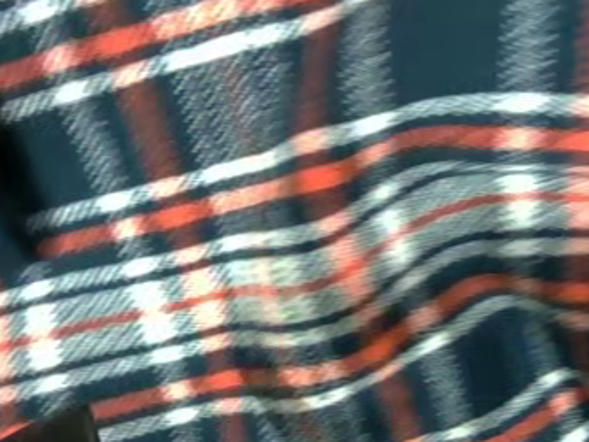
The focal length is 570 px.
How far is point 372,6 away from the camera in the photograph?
11.2 centimetres

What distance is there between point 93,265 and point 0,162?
0.096ft

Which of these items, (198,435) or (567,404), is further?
(198,435)

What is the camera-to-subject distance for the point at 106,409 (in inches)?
5.96

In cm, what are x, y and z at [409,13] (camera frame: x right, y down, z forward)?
(2.3, -4.1, 11.1)

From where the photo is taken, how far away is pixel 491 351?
129 mm

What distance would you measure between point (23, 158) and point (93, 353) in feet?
0.159

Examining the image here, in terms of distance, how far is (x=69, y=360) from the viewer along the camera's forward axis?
148mm

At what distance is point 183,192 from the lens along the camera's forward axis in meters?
0.130

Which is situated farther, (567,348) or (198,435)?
(198,435)

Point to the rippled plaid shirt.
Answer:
(409,174)

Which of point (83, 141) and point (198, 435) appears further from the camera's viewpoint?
point (198, 435)

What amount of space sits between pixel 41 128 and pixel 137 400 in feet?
0.226

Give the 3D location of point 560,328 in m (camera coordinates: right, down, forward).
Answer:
(0.062, 0.025, 0.125)

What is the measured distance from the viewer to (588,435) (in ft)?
0.427

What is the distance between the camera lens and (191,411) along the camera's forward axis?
5.86 inches

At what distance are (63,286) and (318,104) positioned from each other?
74 millimetres

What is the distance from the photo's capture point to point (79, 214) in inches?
5.34
